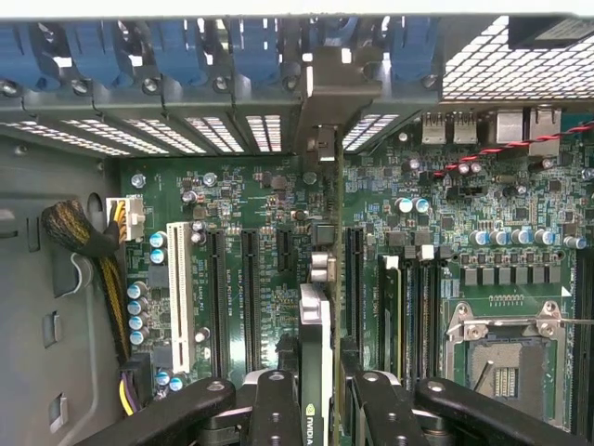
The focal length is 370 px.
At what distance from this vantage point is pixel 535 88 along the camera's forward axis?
163 mm

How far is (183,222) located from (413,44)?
0.15 metres

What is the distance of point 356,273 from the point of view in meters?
0.22

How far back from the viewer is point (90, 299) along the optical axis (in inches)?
7.55

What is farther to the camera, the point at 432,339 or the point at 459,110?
the point at 432,339

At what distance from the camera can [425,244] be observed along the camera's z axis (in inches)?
8.05

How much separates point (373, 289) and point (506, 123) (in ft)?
0.38

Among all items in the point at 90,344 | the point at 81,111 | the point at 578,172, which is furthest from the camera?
the point at 578,172

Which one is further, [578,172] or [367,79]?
[578,172]

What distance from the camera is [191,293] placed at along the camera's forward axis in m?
0.22

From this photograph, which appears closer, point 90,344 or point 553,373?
point 90,344

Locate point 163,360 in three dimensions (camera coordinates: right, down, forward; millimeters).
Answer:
(-79, 79, 217)

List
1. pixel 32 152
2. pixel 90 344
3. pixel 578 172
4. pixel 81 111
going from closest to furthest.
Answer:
1. pixel 81 111
2. pixel 32 152
3. pixel 90 344
4. pixel 578 172

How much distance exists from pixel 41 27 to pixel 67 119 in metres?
0.03

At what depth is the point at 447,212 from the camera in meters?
0.22

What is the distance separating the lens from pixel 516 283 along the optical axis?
0.22 meters

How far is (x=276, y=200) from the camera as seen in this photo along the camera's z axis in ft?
0.71

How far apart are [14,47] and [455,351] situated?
0.25 meters

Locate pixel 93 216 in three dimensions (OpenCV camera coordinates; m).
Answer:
(-0.109, -0.006, 0.195)

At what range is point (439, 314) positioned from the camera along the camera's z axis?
22.3cm

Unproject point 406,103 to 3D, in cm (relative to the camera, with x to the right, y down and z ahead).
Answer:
(3.3, -3.7, 11.0)

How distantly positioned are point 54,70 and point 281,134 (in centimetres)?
8.2

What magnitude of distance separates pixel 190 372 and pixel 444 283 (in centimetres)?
16.3
